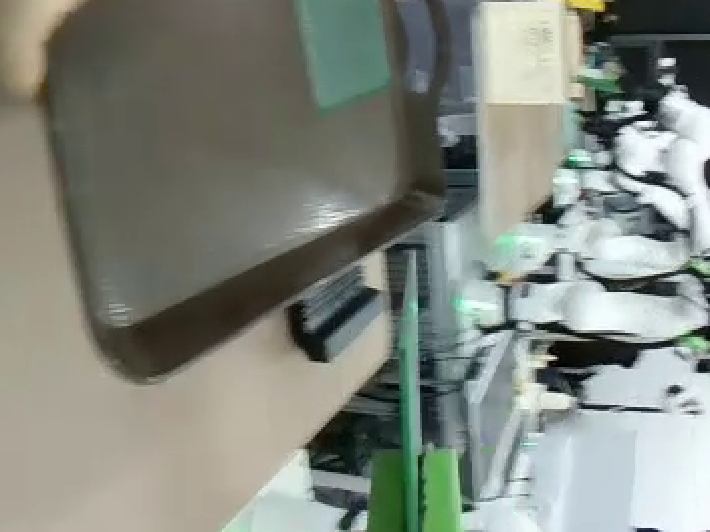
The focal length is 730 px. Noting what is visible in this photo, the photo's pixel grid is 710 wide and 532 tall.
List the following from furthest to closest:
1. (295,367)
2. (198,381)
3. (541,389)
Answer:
(541,389) > (295,367) > (198,381)

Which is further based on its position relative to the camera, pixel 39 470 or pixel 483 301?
pixel 483 301

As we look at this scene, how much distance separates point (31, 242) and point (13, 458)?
0.153m

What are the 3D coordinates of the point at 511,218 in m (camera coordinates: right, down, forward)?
(0.435, -0.133, 1.998)

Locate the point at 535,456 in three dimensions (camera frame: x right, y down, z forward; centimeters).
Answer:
(58.0, 62.1, 226.0)

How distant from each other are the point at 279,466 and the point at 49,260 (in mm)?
419

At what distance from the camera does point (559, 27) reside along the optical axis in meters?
1.612

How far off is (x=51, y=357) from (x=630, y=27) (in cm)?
466.9

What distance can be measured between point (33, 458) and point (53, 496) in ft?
0.124

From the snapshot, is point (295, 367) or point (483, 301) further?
point (483, 301)

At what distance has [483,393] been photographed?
6.583ft

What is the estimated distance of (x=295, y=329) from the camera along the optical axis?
32.99 inches

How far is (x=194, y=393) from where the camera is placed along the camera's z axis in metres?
0.677

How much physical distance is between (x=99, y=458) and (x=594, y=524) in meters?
1.860

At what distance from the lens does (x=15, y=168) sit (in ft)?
1.542

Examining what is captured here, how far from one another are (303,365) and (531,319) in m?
1.223

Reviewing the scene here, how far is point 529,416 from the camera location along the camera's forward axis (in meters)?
2.719

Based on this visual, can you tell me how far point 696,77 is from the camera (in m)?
4.298

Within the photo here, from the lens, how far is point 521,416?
2597 mm

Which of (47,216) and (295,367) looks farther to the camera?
(295,367)

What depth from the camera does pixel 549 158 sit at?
2.561 metres

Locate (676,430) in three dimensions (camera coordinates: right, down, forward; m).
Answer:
(1.780, 0.922, 3.712)

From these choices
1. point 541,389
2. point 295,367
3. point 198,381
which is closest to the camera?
point 198,381
